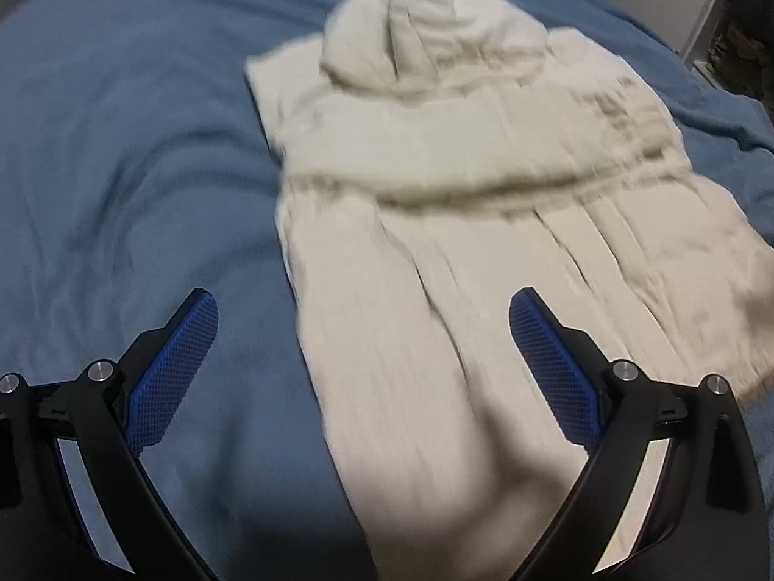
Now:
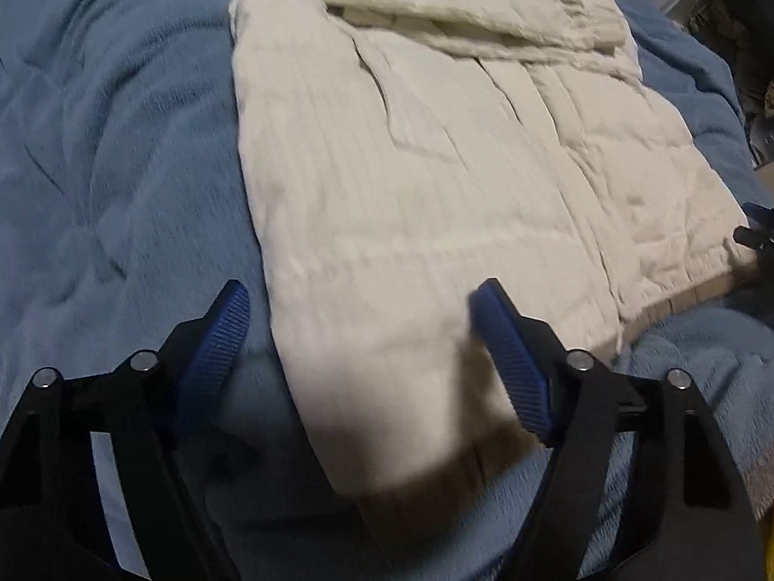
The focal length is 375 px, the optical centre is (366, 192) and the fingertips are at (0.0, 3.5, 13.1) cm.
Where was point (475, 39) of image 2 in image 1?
[530, 190]
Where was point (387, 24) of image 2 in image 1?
[442, 200]
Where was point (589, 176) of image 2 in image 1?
[655, 312]
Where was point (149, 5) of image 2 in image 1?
[190, 215]
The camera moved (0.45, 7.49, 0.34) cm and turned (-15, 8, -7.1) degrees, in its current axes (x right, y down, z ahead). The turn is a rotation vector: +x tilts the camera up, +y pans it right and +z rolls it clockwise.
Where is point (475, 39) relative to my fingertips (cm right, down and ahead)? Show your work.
In image 1: (530, 190)
Lens distortion: too large to triangulate
Depth ≈ 30.7 cm
Right of the camera ≈ 9.9 cm
Down from the camera ≈ -13.8 cm
Offset = (right, down, depth) - fingertips = (9.9, -13.8, 30.7) - (0.0, 3.5, 13.1) = (9.9, -17.3, 17.6) cm
Between the fingers? no
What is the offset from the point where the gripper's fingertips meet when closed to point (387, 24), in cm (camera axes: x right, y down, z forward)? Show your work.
In image 1: (442, 200)
Lens distortion: too large to triangulate
Depth ≈ 27.3 cm
Right of the camera ≈ 1.7 cm
Down from the camera ≈ -13.2 cm
Offset = (right, down, depth) - fingertips = (1.7, -13.2, 27.3) - (0.0, 3.5, 13.1) = (1.7, -16.7, 14.2) cm
Between the fingers? no
